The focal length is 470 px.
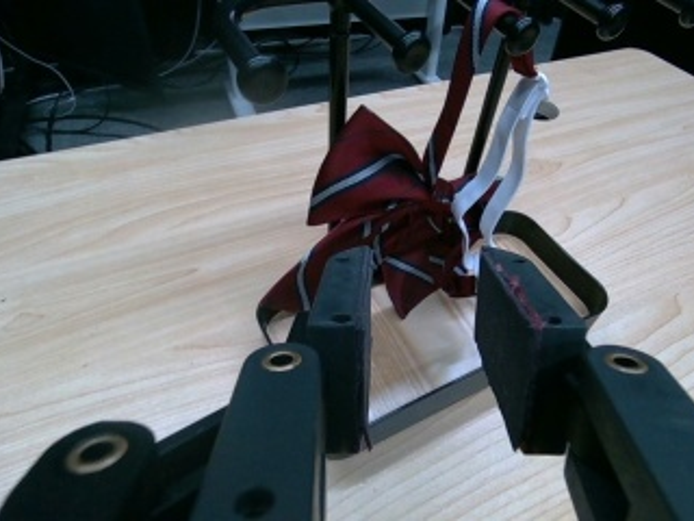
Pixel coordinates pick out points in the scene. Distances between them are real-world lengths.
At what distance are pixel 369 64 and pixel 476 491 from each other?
189.4 cm

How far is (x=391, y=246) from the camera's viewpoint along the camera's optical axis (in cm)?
26.2

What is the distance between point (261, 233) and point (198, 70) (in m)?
1.704

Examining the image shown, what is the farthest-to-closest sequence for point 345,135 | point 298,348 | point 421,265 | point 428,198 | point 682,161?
point 682,161 → point 421,265 → point 428,198 → point 345,135 → point 298,348

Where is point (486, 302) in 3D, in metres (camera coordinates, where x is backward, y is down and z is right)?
(-0.096, 0.009, 0.029)

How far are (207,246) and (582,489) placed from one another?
30.8 cm

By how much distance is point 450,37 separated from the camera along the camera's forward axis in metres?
2.106

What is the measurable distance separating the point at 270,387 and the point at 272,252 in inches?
10.89

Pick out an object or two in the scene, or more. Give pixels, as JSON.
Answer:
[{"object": "bow tie", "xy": [387, 213]}]

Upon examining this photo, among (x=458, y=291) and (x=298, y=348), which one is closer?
(x=298, y=348)

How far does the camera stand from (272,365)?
0.070m

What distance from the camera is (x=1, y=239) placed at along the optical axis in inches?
13.41

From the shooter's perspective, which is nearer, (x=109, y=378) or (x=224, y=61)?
(x=109, y=378)

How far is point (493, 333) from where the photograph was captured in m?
0.092

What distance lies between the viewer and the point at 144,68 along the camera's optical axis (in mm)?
1425

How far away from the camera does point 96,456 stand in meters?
0.058

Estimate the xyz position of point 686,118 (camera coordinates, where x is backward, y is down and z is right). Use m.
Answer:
(-0.482, -0.154, 0.367)

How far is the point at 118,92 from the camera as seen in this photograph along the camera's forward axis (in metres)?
1.694
